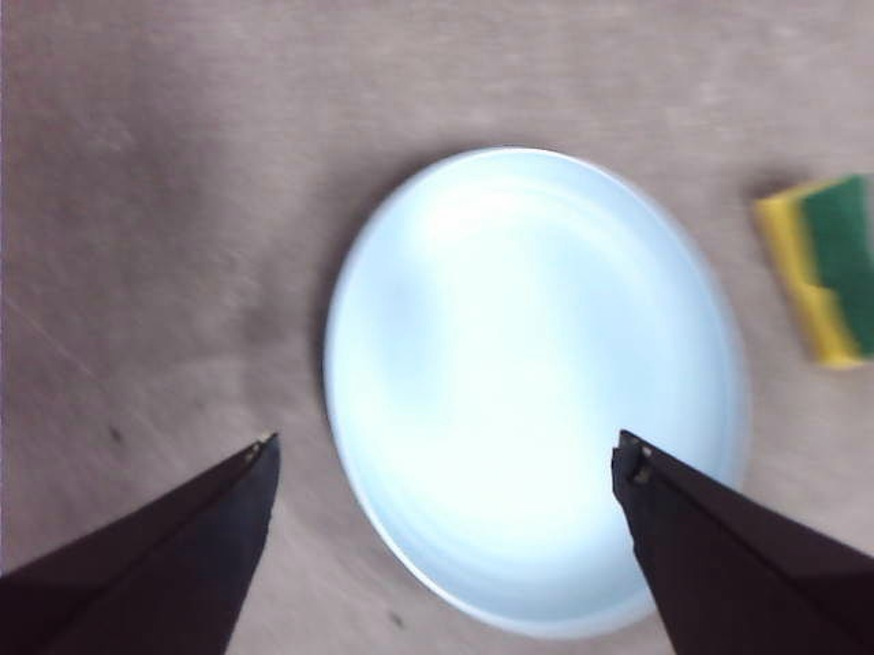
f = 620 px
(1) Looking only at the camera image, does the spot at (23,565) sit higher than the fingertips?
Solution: No.
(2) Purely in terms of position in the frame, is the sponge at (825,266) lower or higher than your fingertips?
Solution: The sponge at (825,266) is higher in the frame.
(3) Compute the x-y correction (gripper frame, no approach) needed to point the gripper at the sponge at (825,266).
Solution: Move the gripper 21.9 cm right and 2.1 cm down.
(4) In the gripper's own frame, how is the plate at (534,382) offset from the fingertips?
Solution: Using the gripper's own axes, the move from the fingertips to the plate at (534,382) is 4.1 cm right, 5.3 cm down and 14.7 cm forward.
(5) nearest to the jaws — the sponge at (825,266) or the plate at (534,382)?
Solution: The plate is closer.
